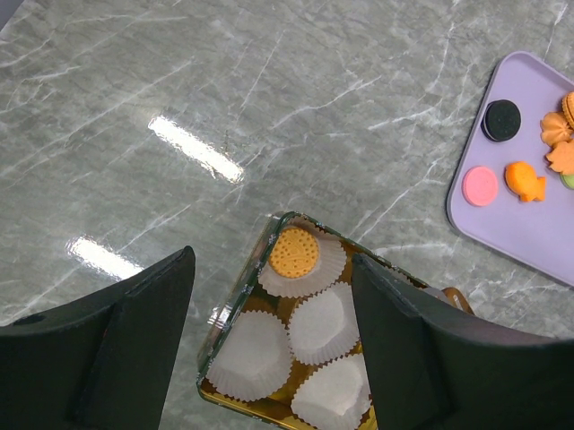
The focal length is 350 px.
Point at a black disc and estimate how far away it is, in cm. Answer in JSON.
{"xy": [500, 121], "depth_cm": 38.6}
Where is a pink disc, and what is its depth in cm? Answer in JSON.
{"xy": [479, 183], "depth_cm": 38.9}
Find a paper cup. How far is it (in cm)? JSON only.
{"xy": [249, 367], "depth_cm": 32.2}
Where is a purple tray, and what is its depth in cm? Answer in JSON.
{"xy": [533, 232], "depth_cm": 41.7}
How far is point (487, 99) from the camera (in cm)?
38.7
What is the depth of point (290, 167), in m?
0.344
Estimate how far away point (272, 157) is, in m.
0.340
